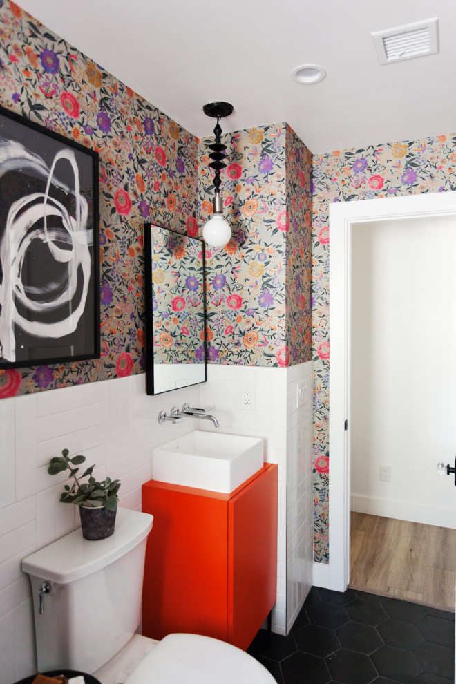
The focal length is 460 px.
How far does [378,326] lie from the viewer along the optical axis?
3.42 meters

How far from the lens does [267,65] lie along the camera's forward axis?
1.69 m

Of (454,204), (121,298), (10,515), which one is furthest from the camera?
(454,204)

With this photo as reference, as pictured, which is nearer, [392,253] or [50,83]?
[50,83]

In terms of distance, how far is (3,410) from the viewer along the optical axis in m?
1.30

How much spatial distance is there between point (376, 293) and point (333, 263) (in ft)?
3.33

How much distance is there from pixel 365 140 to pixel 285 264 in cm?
85

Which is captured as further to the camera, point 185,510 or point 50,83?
point 185,510

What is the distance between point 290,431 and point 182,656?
108cm

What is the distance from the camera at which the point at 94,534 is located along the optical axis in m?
1.45

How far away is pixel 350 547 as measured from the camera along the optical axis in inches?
119

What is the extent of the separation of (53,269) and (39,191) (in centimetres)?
23

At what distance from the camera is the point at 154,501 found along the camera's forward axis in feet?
6.27

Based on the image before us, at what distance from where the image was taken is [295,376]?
2309 mm

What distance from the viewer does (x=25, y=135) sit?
133cm

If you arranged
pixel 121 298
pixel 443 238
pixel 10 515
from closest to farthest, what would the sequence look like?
1. pixel 10 515
2. pixel 121 298
3. pixel 443 238

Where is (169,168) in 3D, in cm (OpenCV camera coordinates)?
(-27, -80, 212)

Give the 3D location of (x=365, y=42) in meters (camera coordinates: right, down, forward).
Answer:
(0.46, -1.00, 1.55)

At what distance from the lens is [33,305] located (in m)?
1.37

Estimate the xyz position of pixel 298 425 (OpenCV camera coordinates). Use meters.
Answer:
(0.36, 0.43, 2.37)

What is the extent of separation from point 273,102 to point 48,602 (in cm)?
201

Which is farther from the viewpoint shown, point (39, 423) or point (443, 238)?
point (443, 238)

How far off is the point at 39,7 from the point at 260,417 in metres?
1.77
